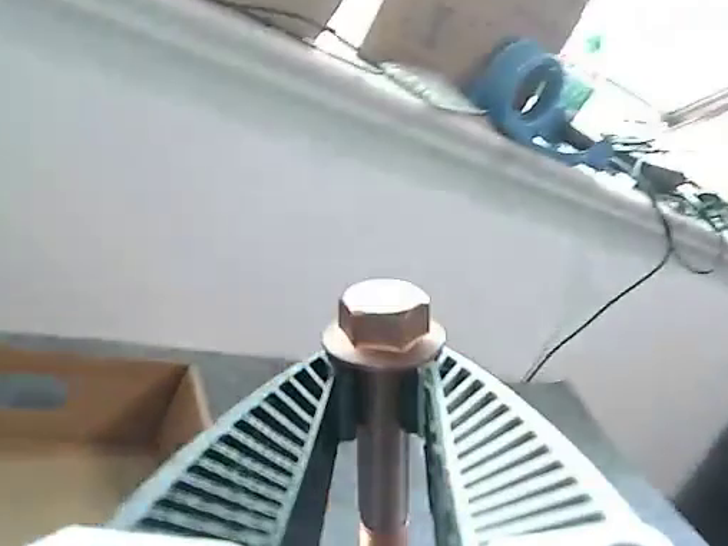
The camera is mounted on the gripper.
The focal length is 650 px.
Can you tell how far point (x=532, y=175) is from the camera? 0.574 m
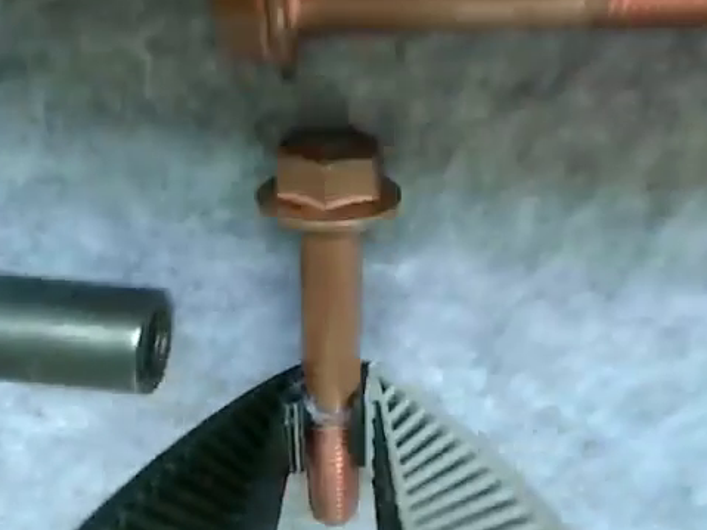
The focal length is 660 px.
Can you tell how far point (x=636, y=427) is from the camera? 0.119 m
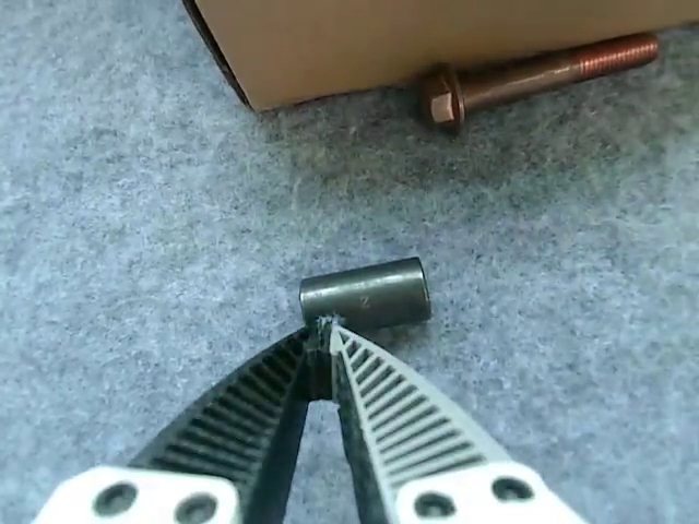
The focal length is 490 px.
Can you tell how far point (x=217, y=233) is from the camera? 0.155 m
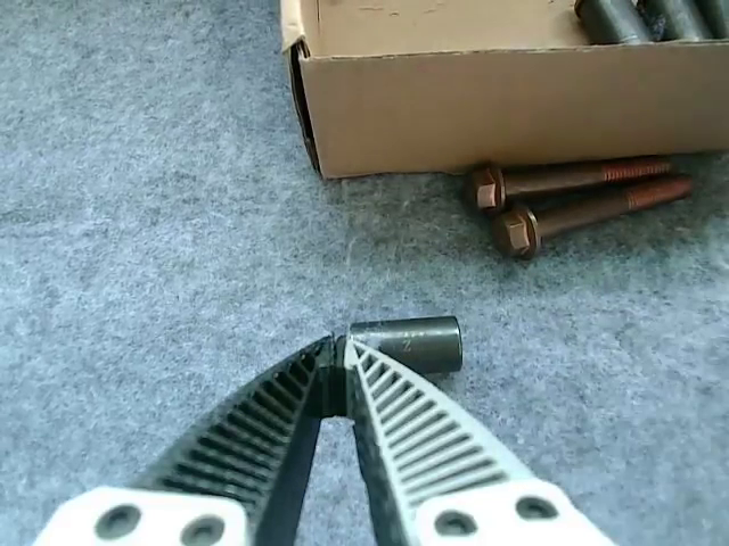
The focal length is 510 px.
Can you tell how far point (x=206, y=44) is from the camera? 0.223 m
